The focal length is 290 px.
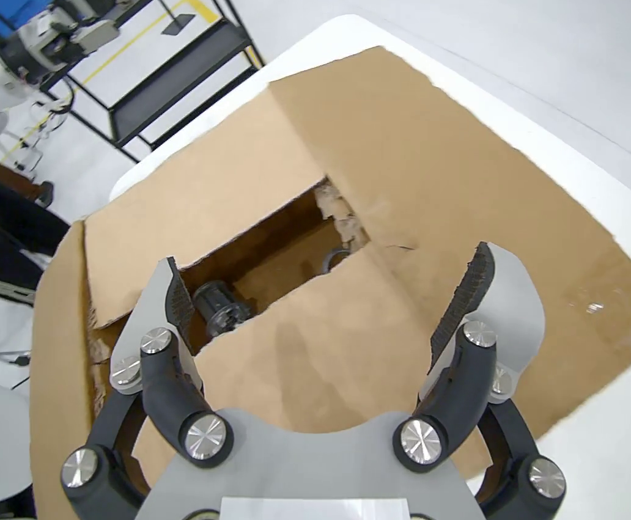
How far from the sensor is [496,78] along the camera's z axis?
1065 millimetres

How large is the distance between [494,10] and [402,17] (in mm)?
449

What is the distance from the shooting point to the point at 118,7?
0.981 meters

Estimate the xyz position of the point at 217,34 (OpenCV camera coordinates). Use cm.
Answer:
(-47.4, -106.2, 130.5)

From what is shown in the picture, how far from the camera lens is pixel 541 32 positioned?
104.8 centimetres

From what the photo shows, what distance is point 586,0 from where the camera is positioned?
3.310 feet

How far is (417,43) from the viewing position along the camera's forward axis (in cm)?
128.6

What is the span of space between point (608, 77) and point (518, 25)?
0.447 meters

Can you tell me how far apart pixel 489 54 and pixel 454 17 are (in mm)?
332

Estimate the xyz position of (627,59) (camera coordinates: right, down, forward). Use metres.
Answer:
(1.143, -0.727, 0.880)

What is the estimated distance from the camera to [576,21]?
1001 mm

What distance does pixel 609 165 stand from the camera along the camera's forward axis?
815mm

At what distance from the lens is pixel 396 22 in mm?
1384

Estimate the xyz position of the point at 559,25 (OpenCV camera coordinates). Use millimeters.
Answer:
(1006, -963, 1024)

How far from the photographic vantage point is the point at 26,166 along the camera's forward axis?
89.56 inches

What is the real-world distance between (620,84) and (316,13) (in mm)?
1628
